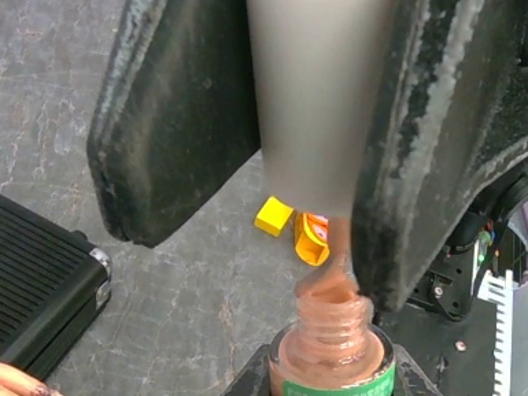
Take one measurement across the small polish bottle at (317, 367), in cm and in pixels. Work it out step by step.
Real span ≈ 2.3 cm
Edge pixels: (270, 367), (394, 367)
Span in pixels = 394 − 270 = 124 px
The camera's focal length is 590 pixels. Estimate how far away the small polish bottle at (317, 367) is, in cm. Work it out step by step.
Distance = focal length × real span ÷ span in pixels = 590 × 2.3 ÷ 124 = 10.9 cm
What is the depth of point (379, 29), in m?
0.065
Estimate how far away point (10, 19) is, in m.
0.577
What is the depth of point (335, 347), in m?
0.107
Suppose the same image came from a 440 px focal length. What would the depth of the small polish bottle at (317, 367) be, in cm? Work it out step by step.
Distance = focal length × real span ÷ span in pixels = 440 × 2.3 ÷ 124 = 8.2 cm
